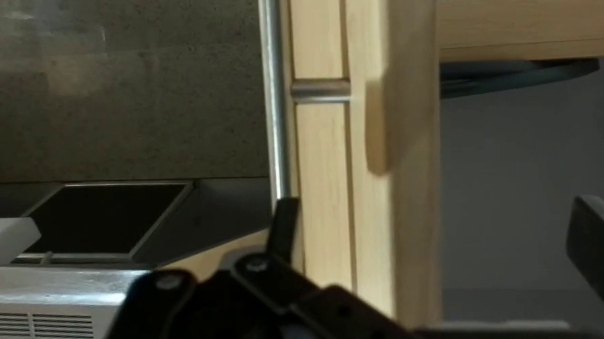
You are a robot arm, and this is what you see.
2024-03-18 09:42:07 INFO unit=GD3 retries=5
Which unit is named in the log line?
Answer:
GD3
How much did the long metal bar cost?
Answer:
I can't tell what the bar cost from a photo.
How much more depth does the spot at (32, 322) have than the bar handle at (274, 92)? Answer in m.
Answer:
0.474 m
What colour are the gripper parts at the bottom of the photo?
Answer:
The gripper parts are black.
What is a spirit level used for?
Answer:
A spirit level is used to check whether a surface is level or upright.
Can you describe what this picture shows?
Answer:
A black gripper is close to a pale wooden panel with a metal bar, with a speckled surface and a white vented object off to the left.
